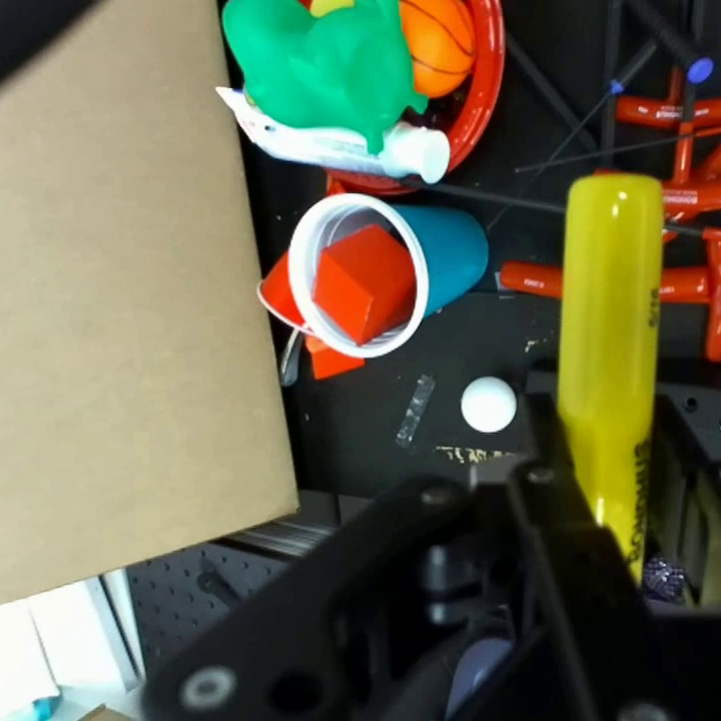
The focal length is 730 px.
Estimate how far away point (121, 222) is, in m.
0.53
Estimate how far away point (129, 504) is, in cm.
56.7
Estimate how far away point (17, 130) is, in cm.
48.4
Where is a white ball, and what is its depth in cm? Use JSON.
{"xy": [490, 404], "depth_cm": 52.3}
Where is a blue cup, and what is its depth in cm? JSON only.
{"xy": [455, 256], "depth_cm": 47.5}
